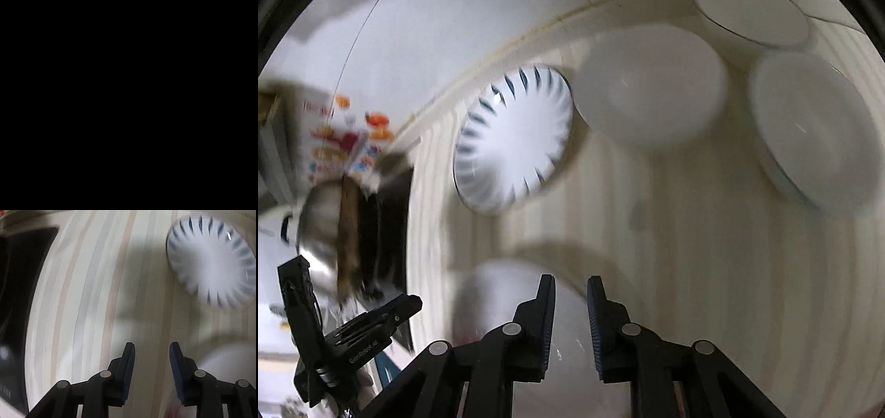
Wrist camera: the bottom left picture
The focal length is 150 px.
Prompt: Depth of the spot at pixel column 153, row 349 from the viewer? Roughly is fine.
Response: 23 cm

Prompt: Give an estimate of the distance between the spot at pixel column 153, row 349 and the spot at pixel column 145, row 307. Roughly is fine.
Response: 7 cm

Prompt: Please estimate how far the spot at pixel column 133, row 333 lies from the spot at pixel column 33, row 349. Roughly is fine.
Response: 20 cm

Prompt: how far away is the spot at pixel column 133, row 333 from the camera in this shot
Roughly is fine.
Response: 23 cm

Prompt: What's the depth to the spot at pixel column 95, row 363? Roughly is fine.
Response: 23 cm

